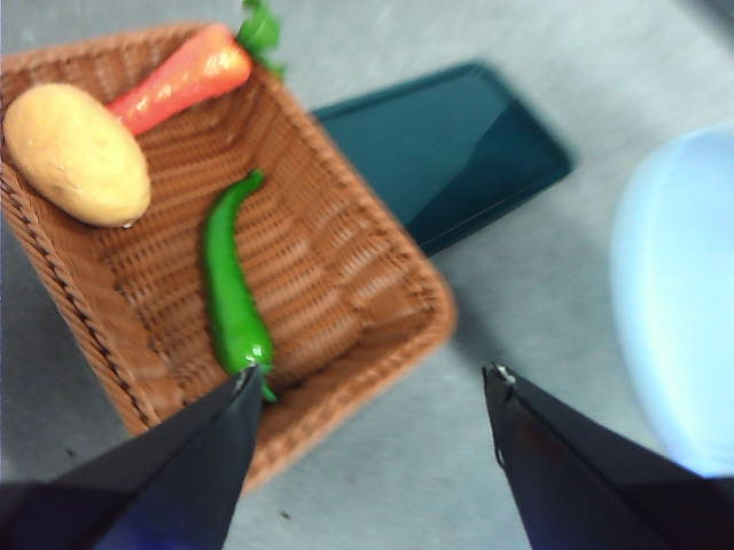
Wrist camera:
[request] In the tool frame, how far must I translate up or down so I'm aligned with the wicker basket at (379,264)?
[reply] 0.043 m down.
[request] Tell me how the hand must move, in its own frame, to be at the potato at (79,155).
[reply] 0.163 m left, then 0.033 m up, then 0.179 m forward.
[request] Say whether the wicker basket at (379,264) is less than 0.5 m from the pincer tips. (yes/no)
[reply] Yes.
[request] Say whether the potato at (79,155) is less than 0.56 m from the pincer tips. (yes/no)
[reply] Yes.
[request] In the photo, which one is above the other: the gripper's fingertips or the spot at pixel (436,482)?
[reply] The gripper's fingertips.
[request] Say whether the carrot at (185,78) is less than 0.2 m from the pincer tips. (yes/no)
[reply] No.
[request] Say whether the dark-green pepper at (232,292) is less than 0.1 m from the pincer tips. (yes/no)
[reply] No.
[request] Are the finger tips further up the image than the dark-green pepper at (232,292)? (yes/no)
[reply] No.
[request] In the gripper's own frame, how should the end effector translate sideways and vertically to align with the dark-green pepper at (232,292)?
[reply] 0.086 m left, then 0.048 m down.
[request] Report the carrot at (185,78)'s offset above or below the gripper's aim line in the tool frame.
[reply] 0.073 m up.
